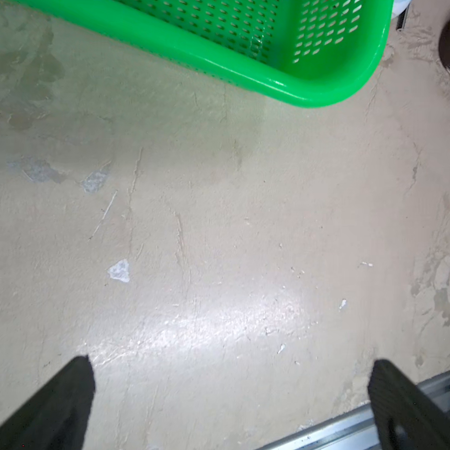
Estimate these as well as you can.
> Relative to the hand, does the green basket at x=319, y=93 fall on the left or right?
Right
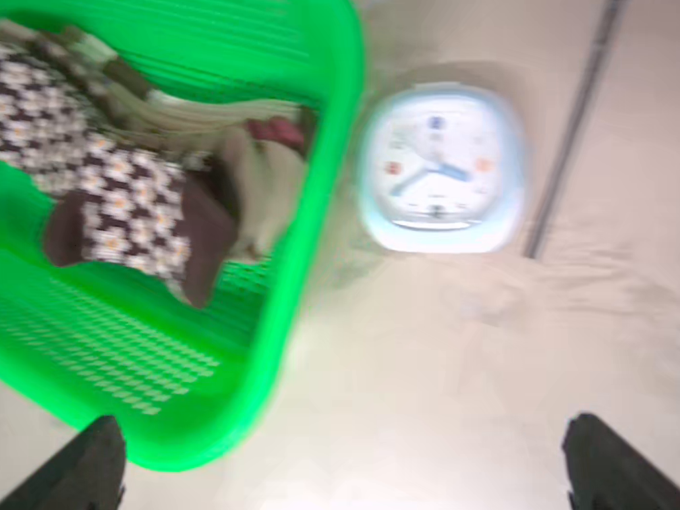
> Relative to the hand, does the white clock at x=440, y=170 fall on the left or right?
Right
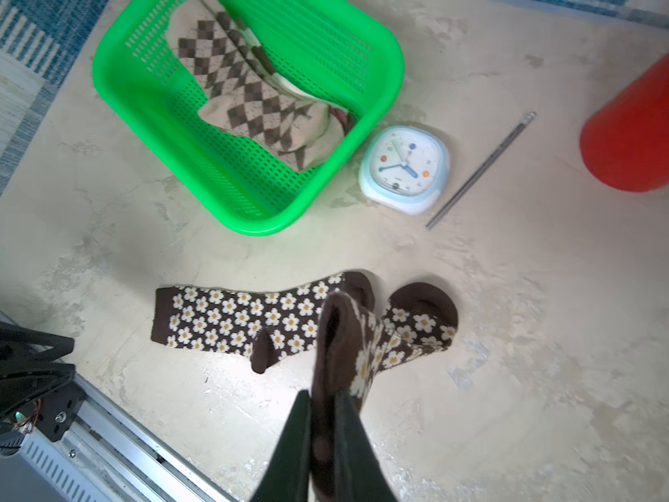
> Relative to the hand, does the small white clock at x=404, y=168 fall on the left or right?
Right
